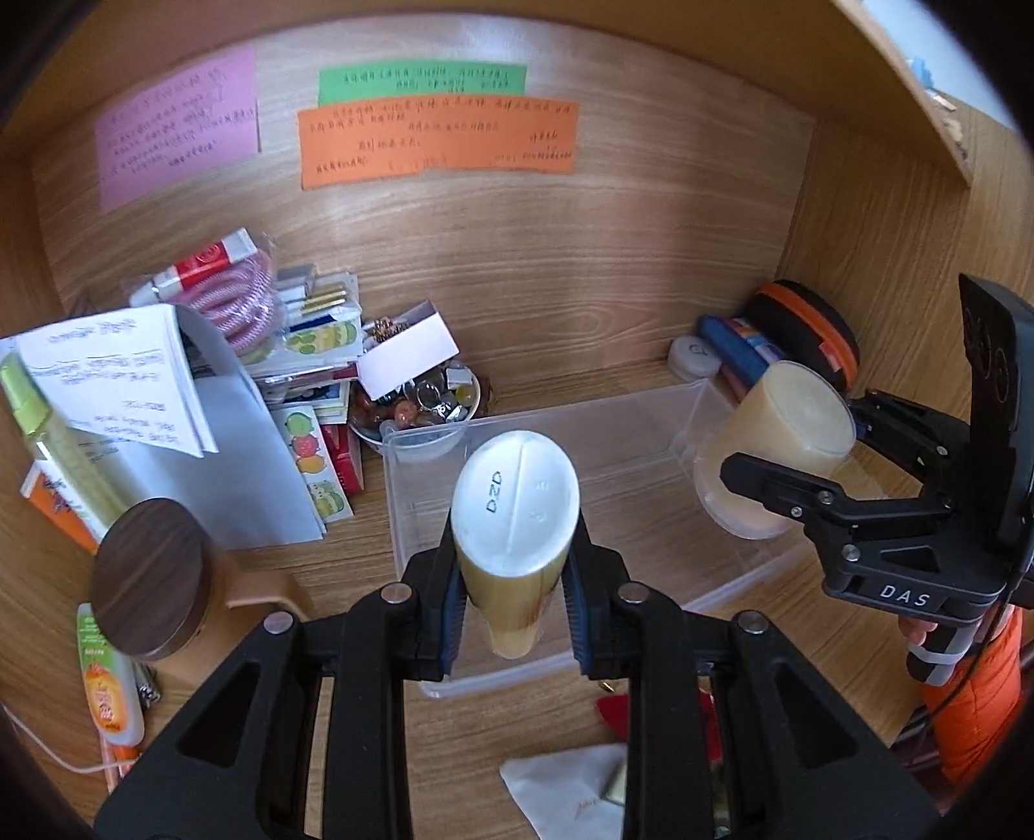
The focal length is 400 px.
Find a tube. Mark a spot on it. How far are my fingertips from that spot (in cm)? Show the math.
Where the fingertips would meet: pixel (516, 521), depth ~ 13.1 cm
Tube: pixel (514, 517), depth ~ 8.0 cm
Ahead = object depth - fingertip depth = 8.0 - 13.1 = -5.1 cm
Right of the fingertips ~ 0.0 cm
Down from the fingertips ~ -1.4 cm
Distance = sqrt(ahead**2 + right**2 + down**2) = sqrt((-5.1)**2 + 0.0**2 + (-1.4)**2) = 5.3 cm
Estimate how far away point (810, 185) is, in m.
0.32
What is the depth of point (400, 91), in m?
0.19
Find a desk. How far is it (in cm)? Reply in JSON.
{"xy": [453, 750], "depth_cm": 16.6}
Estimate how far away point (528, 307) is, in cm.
35.4
